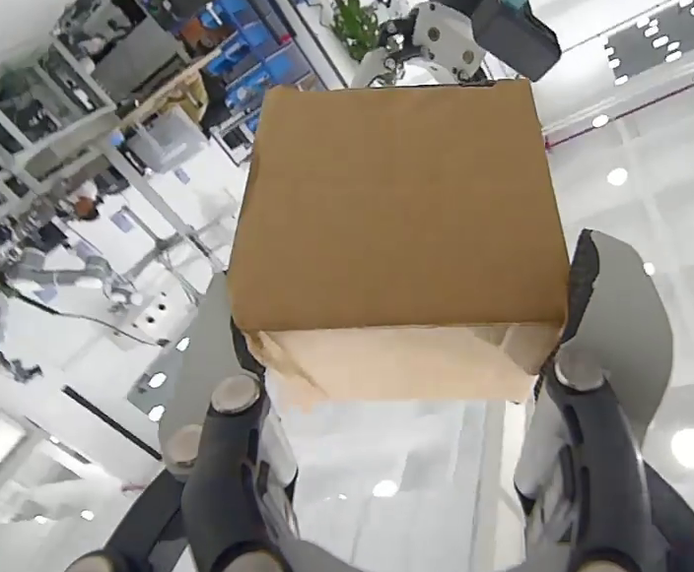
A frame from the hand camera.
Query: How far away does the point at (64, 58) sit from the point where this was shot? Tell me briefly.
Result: It's about 3.84 m away.
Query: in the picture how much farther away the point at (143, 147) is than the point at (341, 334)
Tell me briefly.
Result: I'd say 4.29 m.
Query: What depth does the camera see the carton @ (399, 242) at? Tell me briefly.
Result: That's 0.10 m.
